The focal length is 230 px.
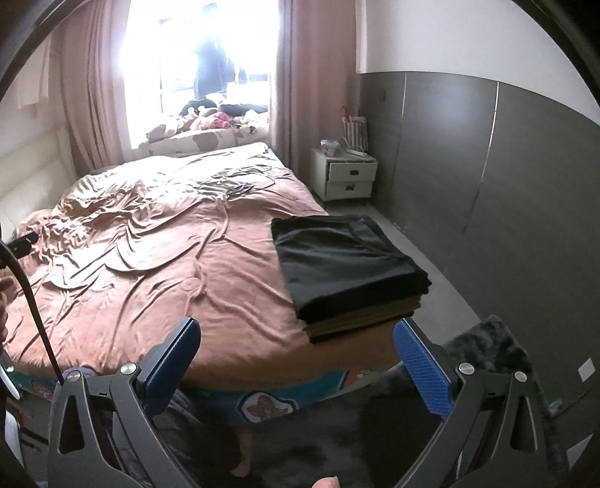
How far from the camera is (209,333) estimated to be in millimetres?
407

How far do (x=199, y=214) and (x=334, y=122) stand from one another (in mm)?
1729

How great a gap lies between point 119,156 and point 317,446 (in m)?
2.30

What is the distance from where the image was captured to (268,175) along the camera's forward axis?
1.06 m

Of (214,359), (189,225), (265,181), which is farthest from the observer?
(265,181)

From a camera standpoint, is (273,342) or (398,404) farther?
(398,404)

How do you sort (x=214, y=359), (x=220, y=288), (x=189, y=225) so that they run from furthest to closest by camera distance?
(x=189, y=225)
(x=220, y=288)
(x=214, y=359)

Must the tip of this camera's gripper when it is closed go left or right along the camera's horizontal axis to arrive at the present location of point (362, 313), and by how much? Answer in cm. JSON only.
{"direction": "right", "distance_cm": 11.5}

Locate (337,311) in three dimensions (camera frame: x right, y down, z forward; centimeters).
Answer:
(6.8, 9.1, 39.4)

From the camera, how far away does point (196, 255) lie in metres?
0.58

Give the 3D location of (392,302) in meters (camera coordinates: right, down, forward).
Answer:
(0.181, 0.085, 0.422)

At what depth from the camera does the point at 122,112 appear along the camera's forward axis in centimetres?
122.1

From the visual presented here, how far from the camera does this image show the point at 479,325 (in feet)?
2.90

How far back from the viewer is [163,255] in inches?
23.03

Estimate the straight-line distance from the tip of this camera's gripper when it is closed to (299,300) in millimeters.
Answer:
262

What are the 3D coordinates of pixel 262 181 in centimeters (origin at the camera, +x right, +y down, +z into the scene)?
(-14.6, -32.0, 94.2)

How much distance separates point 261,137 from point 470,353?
1.96m

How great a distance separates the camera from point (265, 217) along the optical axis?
0.75 meters

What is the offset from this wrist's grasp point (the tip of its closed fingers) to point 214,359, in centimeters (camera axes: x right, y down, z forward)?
(-14.7, 14.0, 24.1)

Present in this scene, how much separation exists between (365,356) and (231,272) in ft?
1.16

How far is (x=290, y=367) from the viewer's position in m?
0.39

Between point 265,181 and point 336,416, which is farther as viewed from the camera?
point 265,181

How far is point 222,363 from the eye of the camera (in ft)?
1.21

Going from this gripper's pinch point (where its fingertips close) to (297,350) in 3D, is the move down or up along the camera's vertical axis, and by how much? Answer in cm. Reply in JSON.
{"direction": "down", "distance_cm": 12.6}

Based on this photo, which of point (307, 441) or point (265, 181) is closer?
point (307, 441)

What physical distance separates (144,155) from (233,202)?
148.0cm

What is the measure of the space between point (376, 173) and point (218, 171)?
4.690ft
